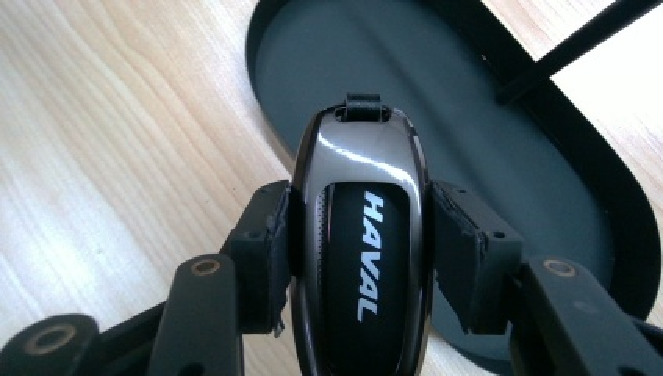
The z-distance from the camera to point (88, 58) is 22.7 centimetres.
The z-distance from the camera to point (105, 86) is 22.5 centimetres.
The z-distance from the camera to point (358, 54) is 23.7 centimetres.
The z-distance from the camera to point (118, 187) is 21.6 centimetres.
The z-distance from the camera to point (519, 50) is 21.3 centimetres.
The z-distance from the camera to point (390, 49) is 23.9 centimetres.
